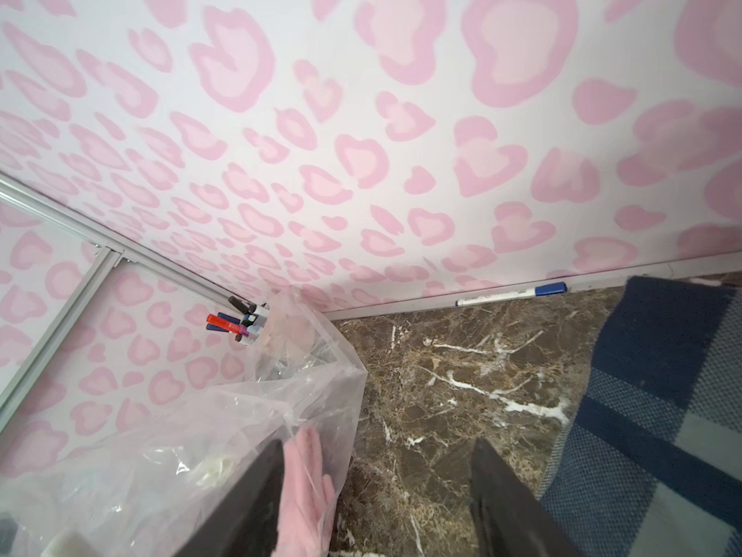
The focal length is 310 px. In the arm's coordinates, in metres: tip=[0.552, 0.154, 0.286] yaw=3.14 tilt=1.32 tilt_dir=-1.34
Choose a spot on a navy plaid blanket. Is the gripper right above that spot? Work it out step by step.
Navy plaid blanket: pixel (688, 470)
Where the gripper would land: (581, 535)
Offset right in the image ≈ 0.069 m
Offset up in the image ≈ 0.023 m
Image right, in the arm's axes = (cos(yaw), sin(yaw)) = (cos(3.14), sin(3.14)) = (-1.000, 0.002)
Image up, in the arm's axes = (-sin(yaw), cos(yaw)) = (-0.002, -1.000)
Move = offset right * image right + offset up * image up = 0.069 * (-1.000, 0.002) + 0.023 * (-0.002, -1.000) = (-0.069, -0.023) m
Target = tip + move = (0.552, 0.154) + (-0.069, -0.023) = (0.483, 0.131) m
Length of the move = sqrt((-0.069)^2 + (-0.023)^2) = 0.073 m
Lined up (within 0.02 m)? 0.073 >= 0.02, so no
